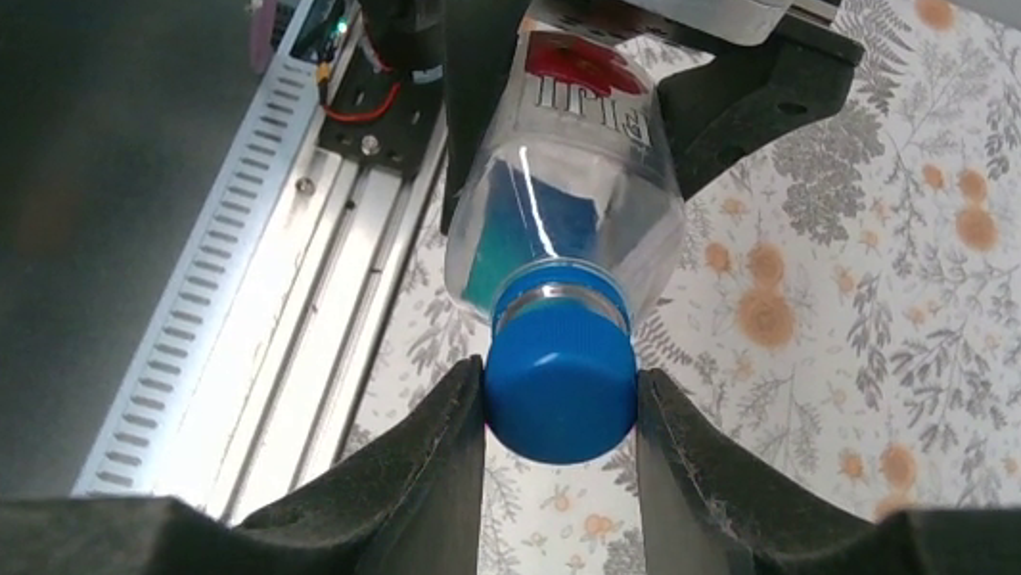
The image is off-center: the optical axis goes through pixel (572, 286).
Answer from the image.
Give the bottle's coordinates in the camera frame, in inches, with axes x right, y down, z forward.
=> (-0.1, -0.5, 6.8)
